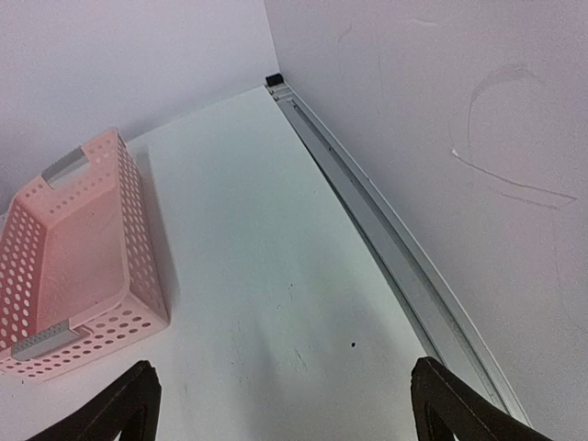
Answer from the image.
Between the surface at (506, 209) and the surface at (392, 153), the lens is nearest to the surface at (506, 209).
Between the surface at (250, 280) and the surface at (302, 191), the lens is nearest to the surface at (250, 280).
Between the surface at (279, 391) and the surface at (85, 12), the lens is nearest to the surface at (279, 391).
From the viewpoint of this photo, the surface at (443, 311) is 0.25 meters away.
